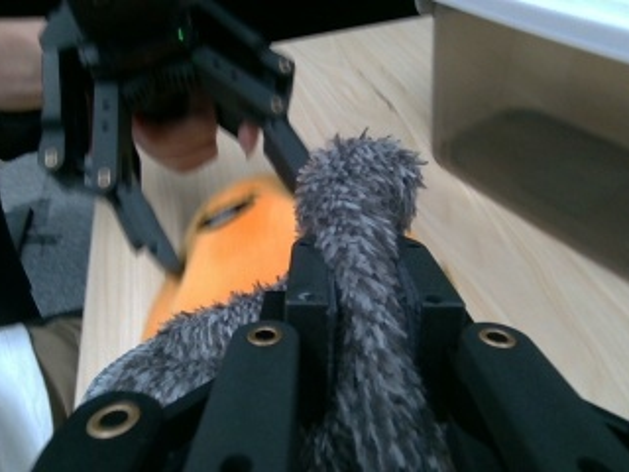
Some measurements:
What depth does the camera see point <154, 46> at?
About 18.8 centimeters from the camera.
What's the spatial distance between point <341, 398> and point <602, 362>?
About 19.9 centimeters, straight-line.
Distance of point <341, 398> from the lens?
Close to 7.1 centimeters.
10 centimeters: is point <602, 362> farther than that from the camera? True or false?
True
